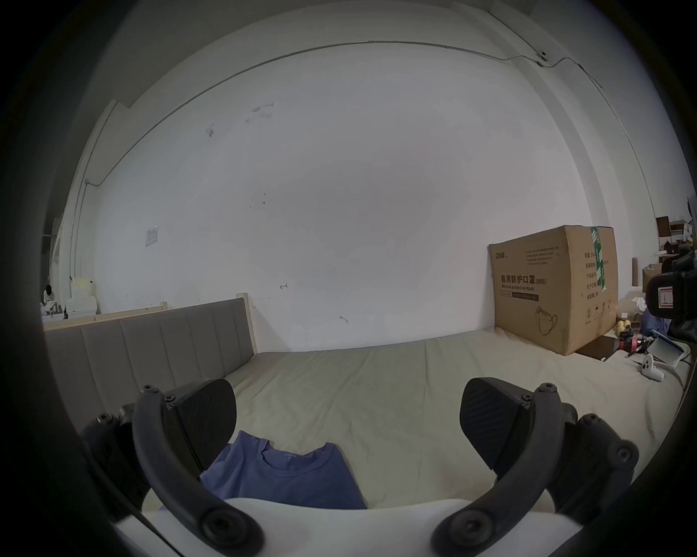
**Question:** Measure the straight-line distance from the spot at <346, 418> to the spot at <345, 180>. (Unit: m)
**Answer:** 1.183 m.

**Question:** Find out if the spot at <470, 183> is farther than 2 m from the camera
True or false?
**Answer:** False.

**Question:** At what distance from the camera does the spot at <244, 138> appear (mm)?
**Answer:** 1211 mm.

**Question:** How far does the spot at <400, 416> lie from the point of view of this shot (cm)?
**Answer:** 47.4 cm.

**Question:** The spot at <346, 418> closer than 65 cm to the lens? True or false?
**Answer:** True.

